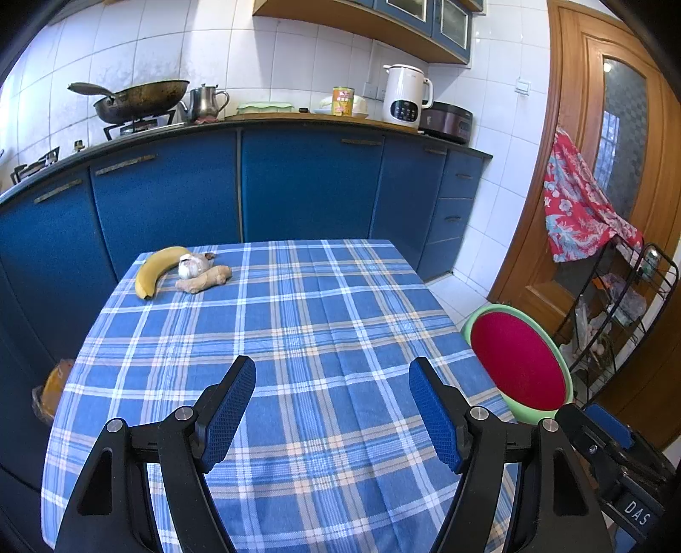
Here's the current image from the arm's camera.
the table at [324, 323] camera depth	34.2 cm
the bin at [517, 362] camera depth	44.0 cm
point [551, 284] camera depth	100.6 cm
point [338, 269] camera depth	44.9 cm
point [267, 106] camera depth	82.1 cm
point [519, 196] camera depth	103.6 cm
